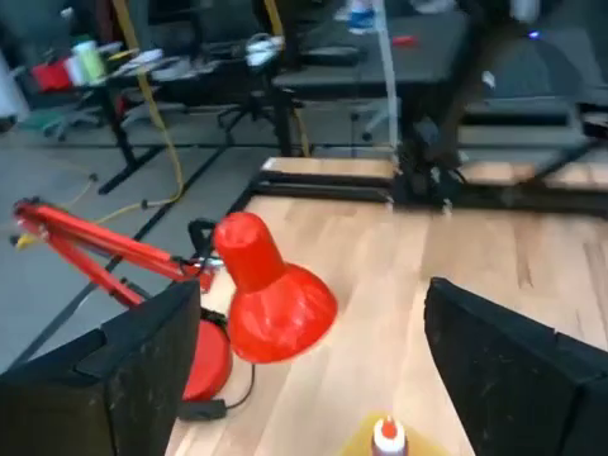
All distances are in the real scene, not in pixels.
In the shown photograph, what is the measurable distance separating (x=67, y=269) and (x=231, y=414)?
2.264m

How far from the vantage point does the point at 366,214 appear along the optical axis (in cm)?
83.7

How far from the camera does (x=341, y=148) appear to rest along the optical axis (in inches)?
115.04

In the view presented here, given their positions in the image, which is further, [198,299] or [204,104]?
[204,104]

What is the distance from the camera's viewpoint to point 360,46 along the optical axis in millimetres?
1218

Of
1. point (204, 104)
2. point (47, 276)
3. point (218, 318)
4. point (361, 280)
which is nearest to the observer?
point (218, 318)

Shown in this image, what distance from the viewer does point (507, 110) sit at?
99.8cm

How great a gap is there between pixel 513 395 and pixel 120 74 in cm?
276.5

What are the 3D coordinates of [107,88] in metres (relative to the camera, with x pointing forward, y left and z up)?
(2.509, 1.248, 0.887)

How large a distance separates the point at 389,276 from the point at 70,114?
16.030 ft

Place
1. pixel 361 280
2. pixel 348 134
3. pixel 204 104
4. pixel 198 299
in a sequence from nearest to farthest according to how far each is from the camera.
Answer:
1. pixel 198 299
2. pixel 361 280
3. pixel 348 134
4. pixel 204 104

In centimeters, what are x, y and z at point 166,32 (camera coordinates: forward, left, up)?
(256.3, 88.1, 125.2)

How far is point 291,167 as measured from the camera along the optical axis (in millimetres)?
1029

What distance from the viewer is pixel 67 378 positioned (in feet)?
0.185

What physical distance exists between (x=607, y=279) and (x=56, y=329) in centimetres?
218.7

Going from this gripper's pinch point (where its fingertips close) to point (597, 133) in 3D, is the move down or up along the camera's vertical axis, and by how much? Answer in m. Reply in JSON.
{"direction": "up", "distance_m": 0.167}

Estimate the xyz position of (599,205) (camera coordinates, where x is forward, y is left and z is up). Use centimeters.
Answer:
(73.9, -50.9, 3.8)

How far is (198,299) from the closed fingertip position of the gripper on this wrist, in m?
0.031

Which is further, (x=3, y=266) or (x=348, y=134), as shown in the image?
(x=348, y=134)

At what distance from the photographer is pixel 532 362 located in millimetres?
69

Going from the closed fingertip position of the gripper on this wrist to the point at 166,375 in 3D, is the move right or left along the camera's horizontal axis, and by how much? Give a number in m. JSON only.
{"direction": "left", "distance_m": 0.030}

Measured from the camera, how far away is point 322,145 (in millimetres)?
3019

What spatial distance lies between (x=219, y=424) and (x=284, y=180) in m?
0.587

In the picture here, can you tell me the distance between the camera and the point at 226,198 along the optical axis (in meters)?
2.757

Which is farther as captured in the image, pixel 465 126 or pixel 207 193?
pixel 207 193

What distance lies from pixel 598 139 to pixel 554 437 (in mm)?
751

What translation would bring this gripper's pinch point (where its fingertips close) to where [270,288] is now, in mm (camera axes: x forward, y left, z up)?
(288, 35, -38)
